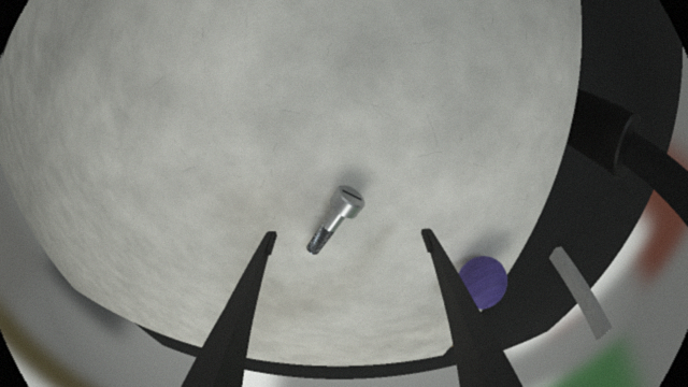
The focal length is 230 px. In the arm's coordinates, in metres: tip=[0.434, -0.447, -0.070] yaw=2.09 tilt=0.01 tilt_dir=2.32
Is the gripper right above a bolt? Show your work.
Bolt: pixel (342, 204)
Spot straight below the gripper: (348, 213)
Error right in the picture ≈ -0.004 m
Error up in the picture ≈ 0.011 m
Picture right, in the arm's axes = (cos(yaw), sin(yaw)) = (cos(2.09), sin(2.09)) = (-0.496, 0.868)
Picture up, in the arm's axes = (-sin(yaw), cos(yaw)) = (-0.868, -0.496)
Move = error right × picture right + error up × picture up = -0.004 × (-0.496, 0.868) + 0.011 × (-0.868, -0.496) = (-0.008, -0.009) m
New position = tip + move = (0.434, -0.447) + (-0.008, -0.009) = (0.426, -0.456) m
Distance to move = √((-0.008)² + (-0.009)²) = 0.012 m
Lined up (within 0.02 m)? 0.012 < 0.02, so yes
